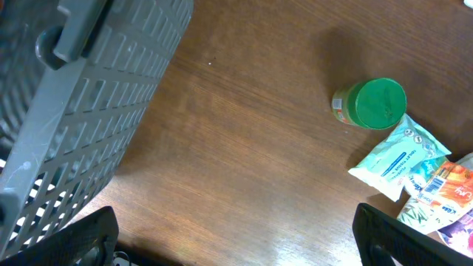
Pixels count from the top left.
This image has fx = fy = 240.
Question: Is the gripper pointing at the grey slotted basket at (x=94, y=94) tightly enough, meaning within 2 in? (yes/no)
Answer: no

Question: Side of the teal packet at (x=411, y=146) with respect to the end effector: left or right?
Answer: right

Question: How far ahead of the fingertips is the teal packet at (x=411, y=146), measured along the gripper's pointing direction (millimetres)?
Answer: 233 mm

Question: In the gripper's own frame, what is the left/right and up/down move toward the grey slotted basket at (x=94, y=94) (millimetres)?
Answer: 105 mm to the left, then 21 mm up

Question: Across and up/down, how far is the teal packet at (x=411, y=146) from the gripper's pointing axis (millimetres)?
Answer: 253 mm to the right, then 97 mm down

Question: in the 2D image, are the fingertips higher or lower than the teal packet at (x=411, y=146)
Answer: lower

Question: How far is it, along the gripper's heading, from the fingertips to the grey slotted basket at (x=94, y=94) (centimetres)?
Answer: 9.9 cm

